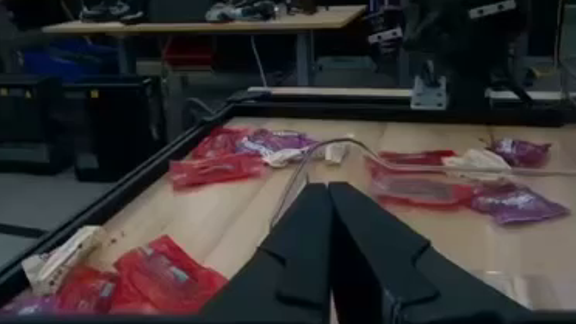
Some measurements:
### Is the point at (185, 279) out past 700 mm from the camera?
No.

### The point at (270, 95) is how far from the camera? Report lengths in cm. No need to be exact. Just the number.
86

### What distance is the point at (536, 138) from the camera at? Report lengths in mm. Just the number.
656

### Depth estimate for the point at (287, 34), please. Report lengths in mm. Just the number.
2977

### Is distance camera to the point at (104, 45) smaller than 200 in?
Yes.

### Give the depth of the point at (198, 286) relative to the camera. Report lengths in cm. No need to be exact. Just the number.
40

